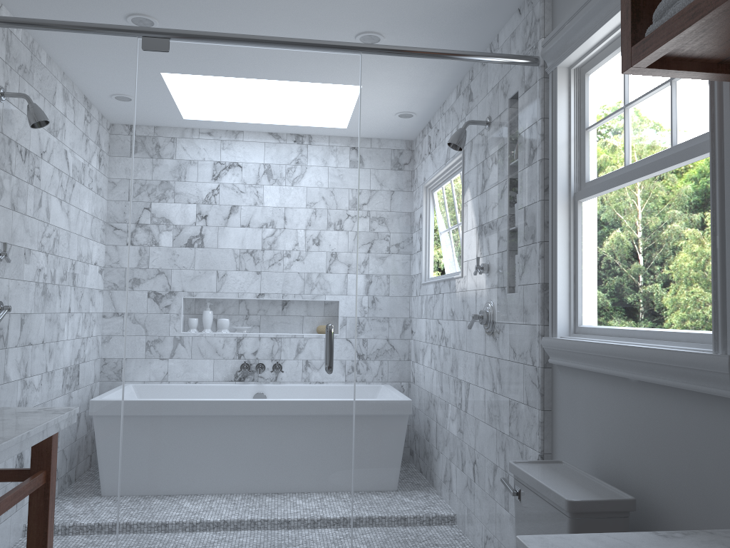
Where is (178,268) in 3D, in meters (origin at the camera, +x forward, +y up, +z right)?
(6.52, 0.06, -1.92)

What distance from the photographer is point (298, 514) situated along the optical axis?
15.6ft

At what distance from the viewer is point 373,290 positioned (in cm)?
681

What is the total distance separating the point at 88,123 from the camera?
6.74m

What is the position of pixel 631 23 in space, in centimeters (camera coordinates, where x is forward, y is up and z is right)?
(127, 50, 53)

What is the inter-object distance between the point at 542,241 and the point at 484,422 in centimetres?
301

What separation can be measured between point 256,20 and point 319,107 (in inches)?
182

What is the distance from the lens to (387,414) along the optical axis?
5.58 meters

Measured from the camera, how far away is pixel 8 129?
5.71 meters

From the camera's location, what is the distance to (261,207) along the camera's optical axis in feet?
22.8

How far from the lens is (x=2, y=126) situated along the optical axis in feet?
18.6

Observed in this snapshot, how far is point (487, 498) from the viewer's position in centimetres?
492

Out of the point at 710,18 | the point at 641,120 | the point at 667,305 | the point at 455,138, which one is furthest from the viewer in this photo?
the point at 641,120

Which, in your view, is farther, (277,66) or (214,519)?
(277,66)

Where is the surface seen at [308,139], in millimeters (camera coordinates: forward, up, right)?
(7460, 1586, -669)

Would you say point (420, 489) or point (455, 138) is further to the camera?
point (455, 138)

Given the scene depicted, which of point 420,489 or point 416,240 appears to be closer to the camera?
point 420,489

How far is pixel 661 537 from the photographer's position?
1.29 meters

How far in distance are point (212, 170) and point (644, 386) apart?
6.03 metres

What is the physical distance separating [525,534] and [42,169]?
556cm

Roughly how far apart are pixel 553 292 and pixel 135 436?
4021 millimetres

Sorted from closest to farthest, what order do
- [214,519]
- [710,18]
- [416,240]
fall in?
[710,18], [214,519], [416,240]

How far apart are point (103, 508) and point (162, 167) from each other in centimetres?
371
